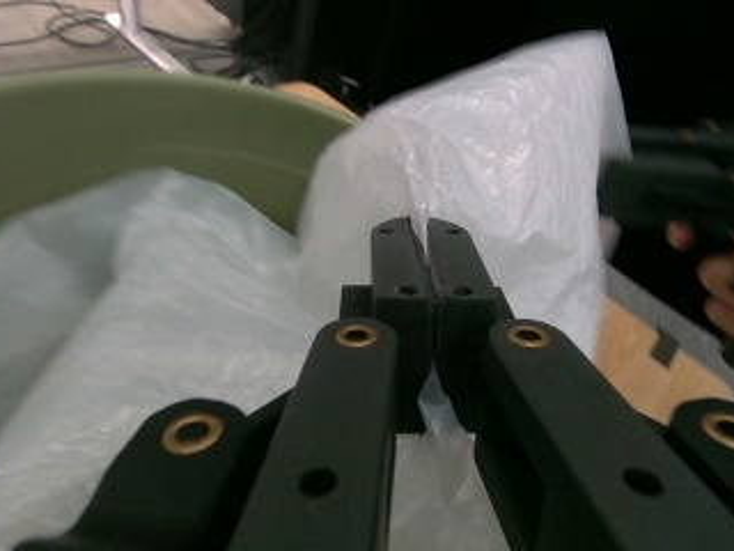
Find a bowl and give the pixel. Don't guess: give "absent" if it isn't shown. (72,127)
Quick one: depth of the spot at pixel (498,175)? 14.7 cm.
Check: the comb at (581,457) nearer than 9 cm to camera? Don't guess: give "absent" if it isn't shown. absent
